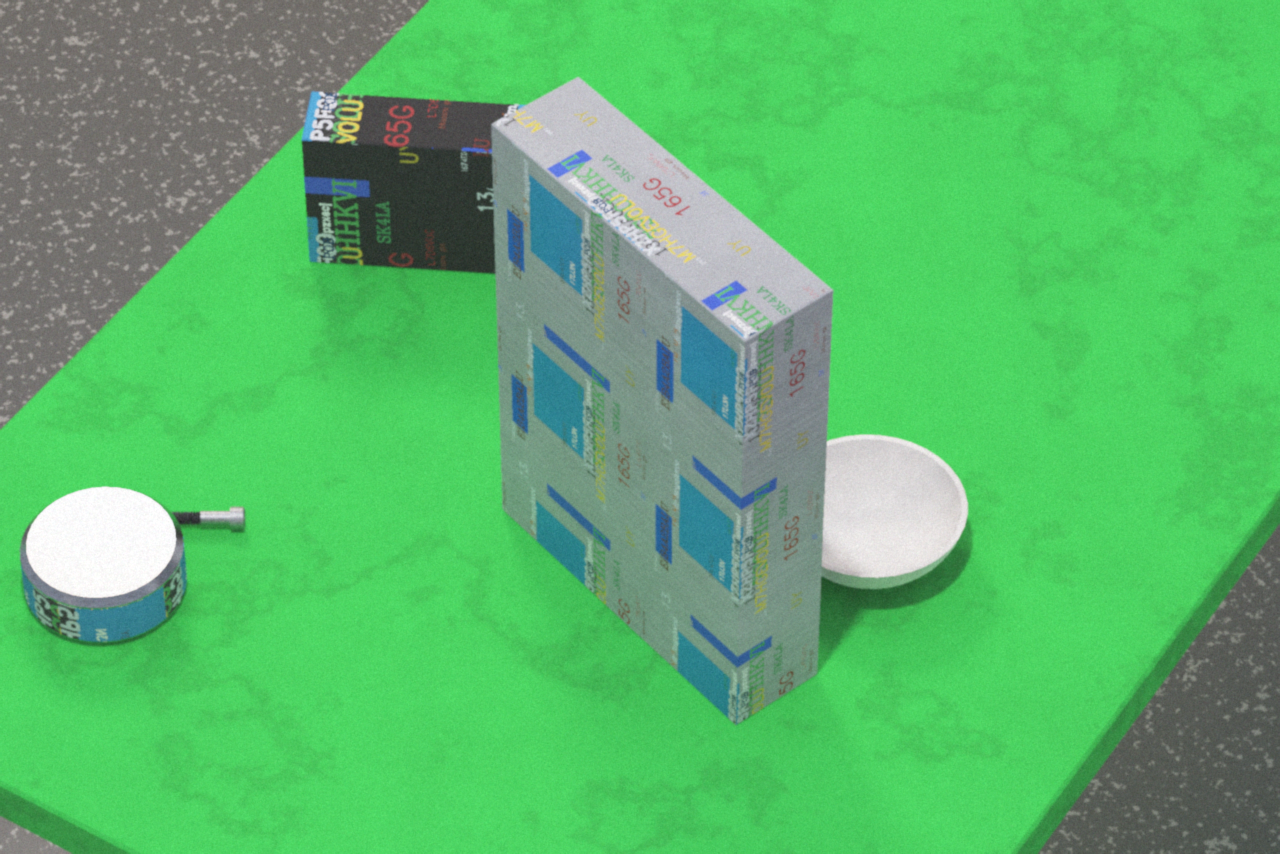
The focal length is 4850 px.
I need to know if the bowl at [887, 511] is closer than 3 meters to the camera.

yes

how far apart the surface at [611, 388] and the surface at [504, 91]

approx. 0.44 meters

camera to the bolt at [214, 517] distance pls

approx. 2.56 meters

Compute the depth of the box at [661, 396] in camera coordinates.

approx. 2.37 meters

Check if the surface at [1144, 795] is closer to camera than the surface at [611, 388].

no

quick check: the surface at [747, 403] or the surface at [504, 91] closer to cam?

the surface at [747, 403]

